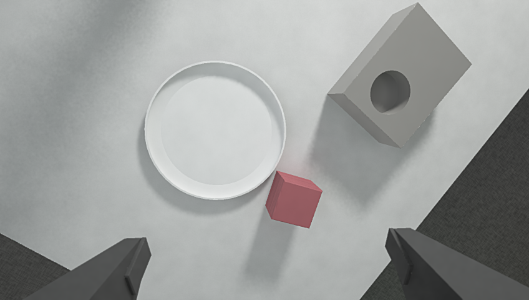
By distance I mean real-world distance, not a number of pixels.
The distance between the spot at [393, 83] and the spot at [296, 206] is 184 mm.
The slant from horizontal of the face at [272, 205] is 89 degrees.
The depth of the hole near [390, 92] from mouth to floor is 23 mm.
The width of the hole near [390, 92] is 48 mm.
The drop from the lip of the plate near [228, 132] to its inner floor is 9 mm.
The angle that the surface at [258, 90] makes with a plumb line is 74 degrees.
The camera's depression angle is 77 degrees.
